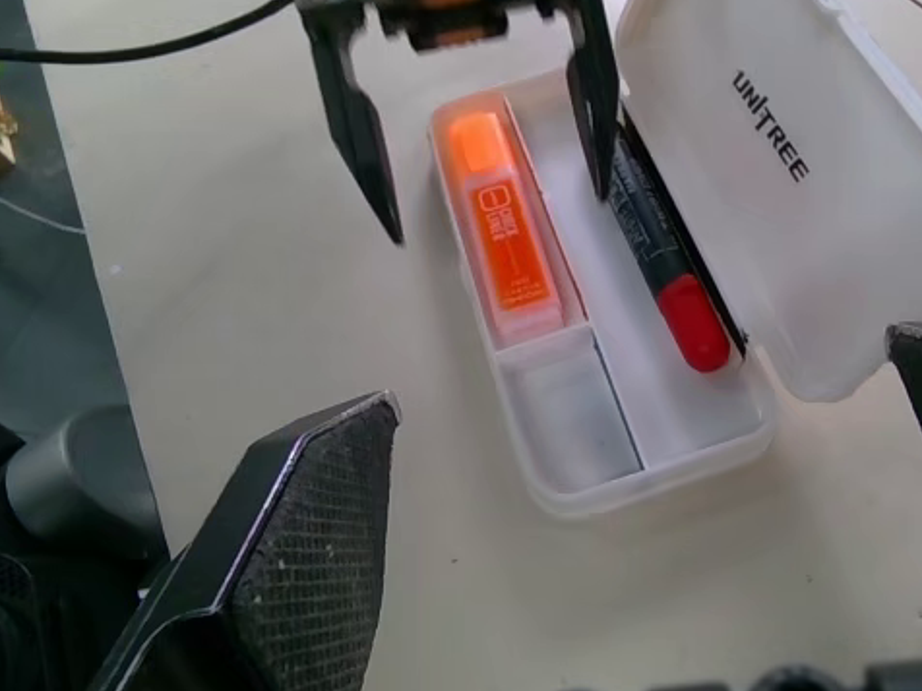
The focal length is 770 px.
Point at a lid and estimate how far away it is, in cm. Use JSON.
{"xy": [835, 211], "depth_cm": 23.5}
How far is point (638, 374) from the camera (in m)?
0.270
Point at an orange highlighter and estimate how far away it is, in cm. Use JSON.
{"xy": [518, 281], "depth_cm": 28.3}
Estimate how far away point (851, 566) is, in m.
0.235
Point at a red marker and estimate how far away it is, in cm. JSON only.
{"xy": [686, 308], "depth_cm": 26.9}
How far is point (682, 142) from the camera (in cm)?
30.0
